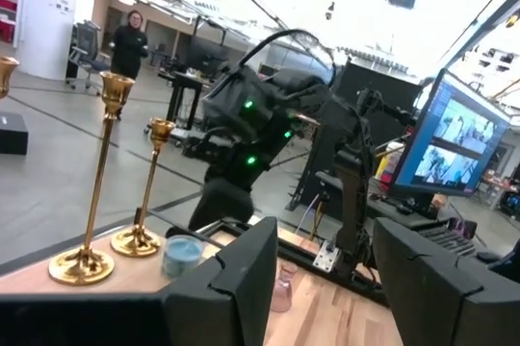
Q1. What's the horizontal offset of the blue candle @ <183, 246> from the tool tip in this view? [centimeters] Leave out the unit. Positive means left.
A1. 17.6

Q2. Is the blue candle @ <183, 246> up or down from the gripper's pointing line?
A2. down

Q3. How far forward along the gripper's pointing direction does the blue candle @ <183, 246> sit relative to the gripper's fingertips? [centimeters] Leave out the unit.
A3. 28.7

